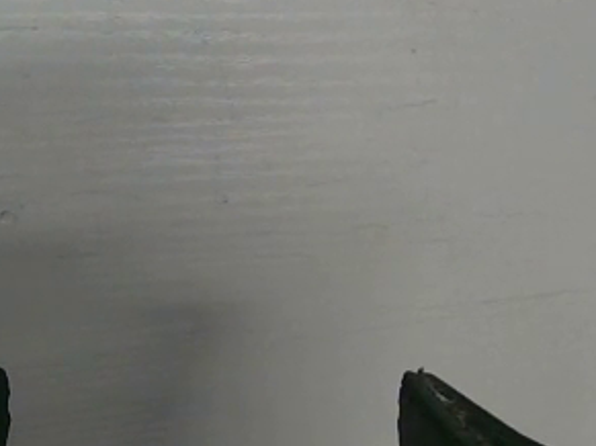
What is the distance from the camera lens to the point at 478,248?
23.8 cm

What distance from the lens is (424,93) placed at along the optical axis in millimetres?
216

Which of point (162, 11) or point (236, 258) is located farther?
point (236, 258)

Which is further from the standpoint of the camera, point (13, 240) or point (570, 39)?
point (570, 39)

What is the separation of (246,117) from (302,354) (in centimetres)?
7.3

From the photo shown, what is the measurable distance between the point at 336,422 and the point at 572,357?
8.0 centimetres

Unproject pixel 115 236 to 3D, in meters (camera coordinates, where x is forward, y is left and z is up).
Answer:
(0.206, 0.047, -0.004)

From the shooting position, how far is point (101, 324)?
21.3cm

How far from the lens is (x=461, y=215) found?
233 millimetres

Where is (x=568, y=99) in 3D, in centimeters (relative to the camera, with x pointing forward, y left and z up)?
(22.9, -7.3, 3.3)

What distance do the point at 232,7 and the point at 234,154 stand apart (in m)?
0.04

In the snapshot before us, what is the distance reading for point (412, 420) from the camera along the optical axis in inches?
5.33

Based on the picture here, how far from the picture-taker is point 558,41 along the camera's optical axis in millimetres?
222

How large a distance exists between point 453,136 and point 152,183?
82mm

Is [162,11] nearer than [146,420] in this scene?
Yes

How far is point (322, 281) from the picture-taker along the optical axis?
22.8 cm

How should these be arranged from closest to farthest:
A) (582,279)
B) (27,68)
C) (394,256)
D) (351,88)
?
(27,68), (351,88), (394,256), (582,279)

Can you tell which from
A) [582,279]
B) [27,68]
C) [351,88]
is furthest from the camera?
[582,279]

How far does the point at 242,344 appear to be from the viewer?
8.97 inches

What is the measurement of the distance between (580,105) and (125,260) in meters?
0.13

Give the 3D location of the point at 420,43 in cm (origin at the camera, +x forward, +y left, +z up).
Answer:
(21.1, -3.0, 4.5)

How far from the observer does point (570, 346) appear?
0.859 feet

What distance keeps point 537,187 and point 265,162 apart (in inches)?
3.18
